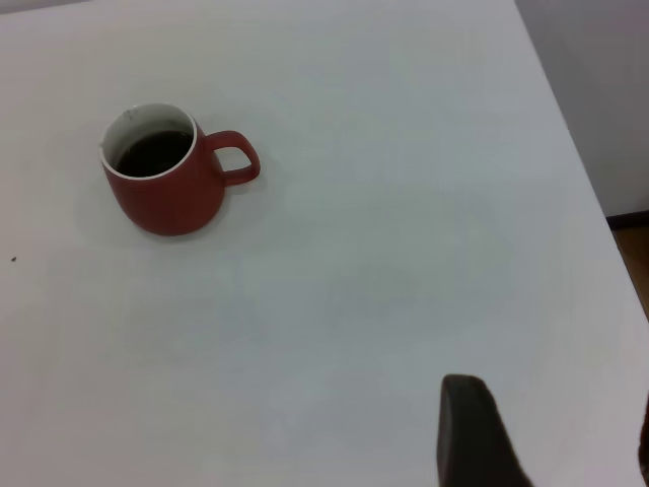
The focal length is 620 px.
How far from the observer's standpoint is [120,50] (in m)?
0.595

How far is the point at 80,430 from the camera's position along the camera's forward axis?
42.1 centimetres

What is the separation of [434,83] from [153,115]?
0.815 ft

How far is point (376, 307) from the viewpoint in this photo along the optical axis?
456 mm

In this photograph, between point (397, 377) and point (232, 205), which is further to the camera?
point (232, 205)

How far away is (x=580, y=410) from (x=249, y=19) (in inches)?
17.92

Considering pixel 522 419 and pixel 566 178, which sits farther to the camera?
pixel 566 178

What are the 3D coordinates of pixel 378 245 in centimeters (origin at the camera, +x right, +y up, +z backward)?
(4.7, 0.3, -48.2)

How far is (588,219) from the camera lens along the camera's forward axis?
0.485 meters

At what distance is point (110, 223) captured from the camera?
1.640 feet

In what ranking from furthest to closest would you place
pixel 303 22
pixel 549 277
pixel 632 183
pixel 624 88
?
pixel 632 183 → pixel 624 88 → pixel 303 22 → pixel 549 277

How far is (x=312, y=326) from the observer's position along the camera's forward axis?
1.479 ft

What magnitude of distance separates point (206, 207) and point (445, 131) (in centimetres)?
21.4

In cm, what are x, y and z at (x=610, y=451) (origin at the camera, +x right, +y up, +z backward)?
(18.8, -13.1, -40.1)

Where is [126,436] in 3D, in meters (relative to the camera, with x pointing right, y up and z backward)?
(-0.129, -0.126, -0.417)

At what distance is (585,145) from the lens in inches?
37.76

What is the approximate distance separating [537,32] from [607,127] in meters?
0.255

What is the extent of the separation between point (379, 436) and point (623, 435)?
6.22 inches

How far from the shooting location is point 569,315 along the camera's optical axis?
447 millimetres

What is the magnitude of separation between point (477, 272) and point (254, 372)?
0.597 ft

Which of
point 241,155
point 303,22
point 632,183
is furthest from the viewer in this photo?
point 632,183

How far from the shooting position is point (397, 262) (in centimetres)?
47.4

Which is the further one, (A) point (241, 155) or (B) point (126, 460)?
(A) point (241, 155)
